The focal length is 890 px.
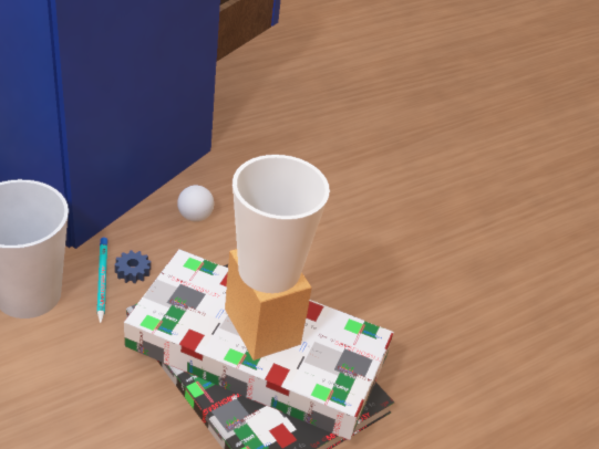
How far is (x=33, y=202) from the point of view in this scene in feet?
2.779

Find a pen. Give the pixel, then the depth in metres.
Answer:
[102,278], 0.894 metres

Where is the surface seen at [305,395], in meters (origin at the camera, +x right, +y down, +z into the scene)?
(0.005, 0.147, 0.763)

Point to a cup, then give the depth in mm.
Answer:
[271, 236], 681 mm

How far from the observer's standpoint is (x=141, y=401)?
0.802m

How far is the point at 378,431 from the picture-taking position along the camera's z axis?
31.86 inches

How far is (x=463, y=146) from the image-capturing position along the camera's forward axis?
3.737 feet

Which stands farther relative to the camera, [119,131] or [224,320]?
[119,131]

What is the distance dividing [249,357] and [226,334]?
33 millimetres

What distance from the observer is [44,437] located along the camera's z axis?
76.4 centimetres

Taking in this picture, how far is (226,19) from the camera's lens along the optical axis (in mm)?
1001

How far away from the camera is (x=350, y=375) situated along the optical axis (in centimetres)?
78.4

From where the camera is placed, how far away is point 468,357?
88.6cm

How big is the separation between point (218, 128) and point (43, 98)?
0.325 meters

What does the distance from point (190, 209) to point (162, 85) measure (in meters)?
0.135

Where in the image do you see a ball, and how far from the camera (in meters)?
[195,204], 0.954 meters

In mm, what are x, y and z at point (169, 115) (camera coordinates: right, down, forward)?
(-140, -118, 960)

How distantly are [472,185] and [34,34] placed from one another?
55.3 cm
